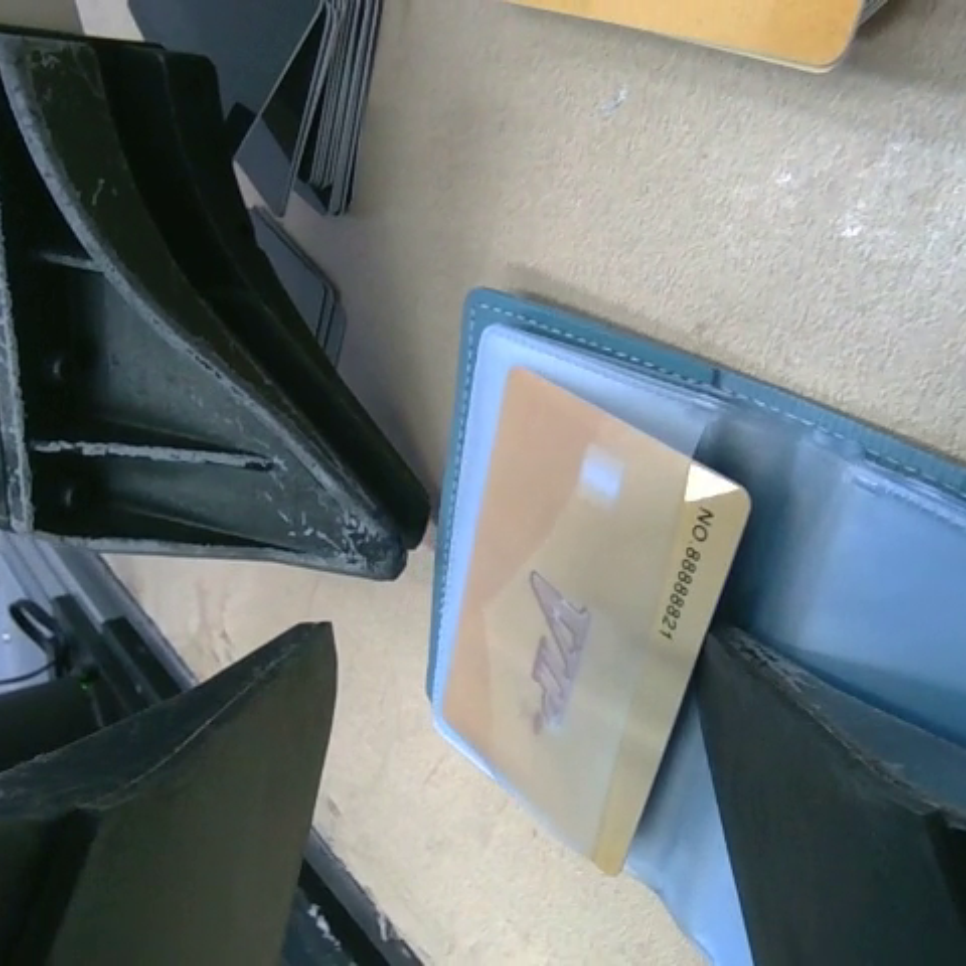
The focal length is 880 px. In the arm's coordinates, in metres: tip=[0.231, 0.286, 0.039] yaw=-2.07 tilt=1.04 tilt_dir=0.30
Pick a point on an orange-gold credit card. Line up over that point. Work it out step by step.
Orange-gold credit card: at (610, 522)
Where the gripper would land: (581, 630)
Offset right in the image ≈ 0.007 m
Offset up in the image ≈ 0.021 m
Image right, in the arm's axes = (cos(yaw), sin(yaw)) = (cos(-2.07), sin(-2.07)) = (-0.479, -0.878)
Image up, in the arm's axes = (-sin(yaw), cos(yaw)) = (0.878, -0.479)
Move = offset right * image right + offset up * image up = 0.007 * (-0.479, -0.878) + 0.021 * (0.878, -0.479) = (0.015, -0.016) m
Target = tip + move = (0.231, 0.286) + (0.015, -0.016) = (0.246, 0.270) m
Length of the move = sqrt(0.015^2 + (-0.016)^2) = 0.022 m
Already lined up (within 0.02 m)? 0.022 >= 0.02, so no
